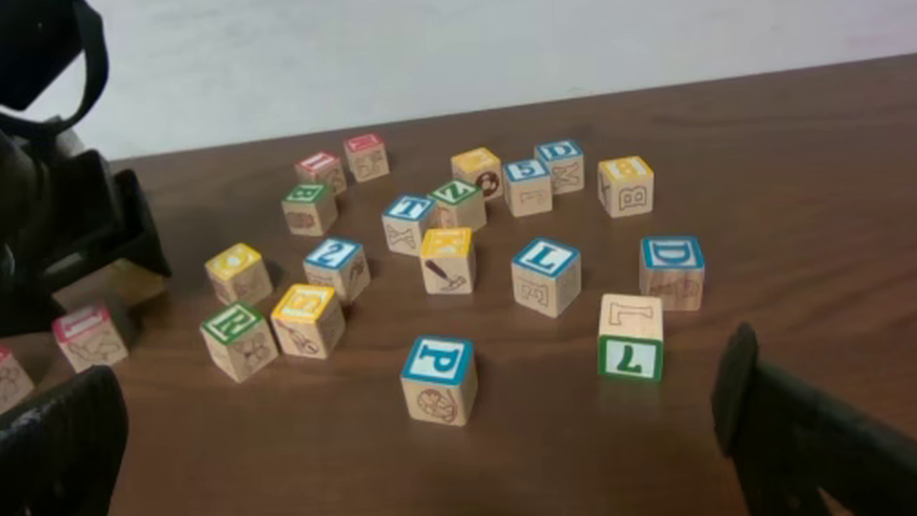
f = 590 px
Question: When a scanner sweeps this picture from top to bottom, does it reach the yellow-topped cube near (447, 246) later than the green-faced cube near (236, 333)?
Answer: No.

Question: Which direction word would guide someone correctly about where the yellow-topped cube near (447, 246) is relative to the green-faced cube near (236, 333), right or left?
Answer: Right.

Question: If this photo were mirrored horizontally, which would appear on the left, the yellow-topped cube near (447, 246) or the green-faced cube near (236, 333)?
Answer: The yellow-topped cube.

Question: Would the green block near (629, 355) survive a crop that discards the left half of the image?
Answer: Yes.

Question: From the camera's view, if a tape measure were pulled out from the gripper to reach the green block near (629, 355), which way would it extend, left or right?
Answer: Right.

